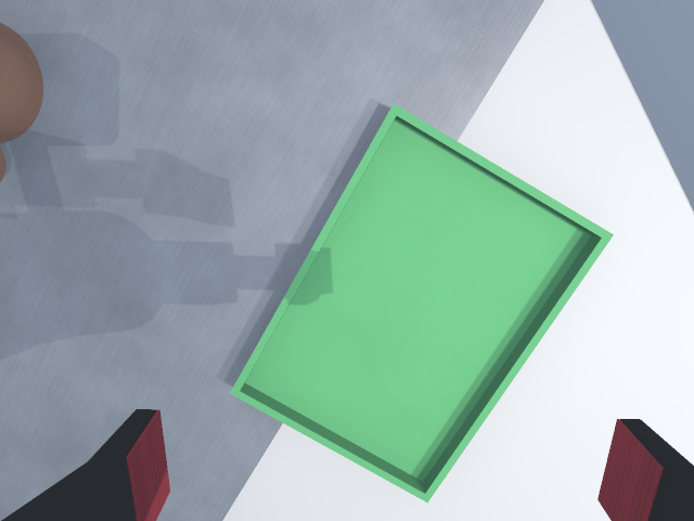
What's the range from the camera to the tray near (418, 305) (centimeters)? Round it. 26
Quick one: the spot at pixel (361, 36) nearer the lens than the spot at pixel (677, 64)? Yes
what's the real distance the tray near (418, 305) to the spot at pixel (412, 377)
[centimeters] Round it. 4
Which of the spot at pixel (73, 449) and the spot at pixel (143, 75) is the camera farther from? spot at pixel (73, 449)
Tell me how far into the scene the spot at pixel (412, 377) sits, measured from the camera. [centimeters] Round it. 26
